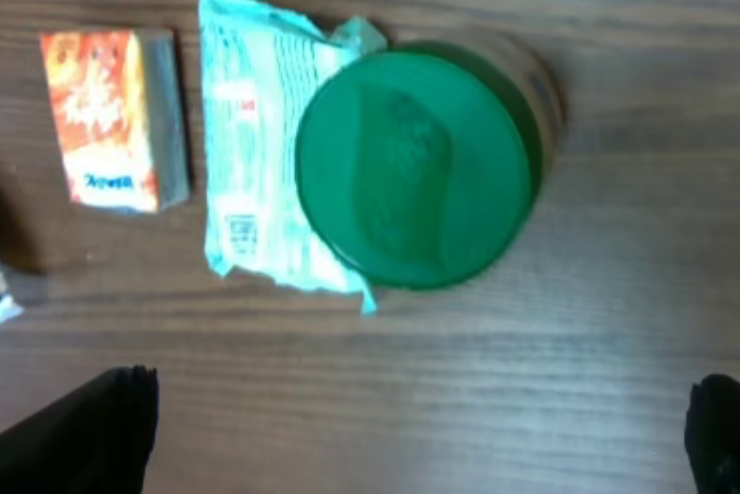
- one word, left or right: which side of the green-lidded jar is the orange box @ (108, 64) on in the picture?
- left
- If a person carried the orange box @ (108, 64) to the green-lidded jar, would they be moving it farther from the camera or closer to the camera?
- closer
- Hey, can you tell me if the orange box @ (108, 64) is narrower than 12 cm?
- yes
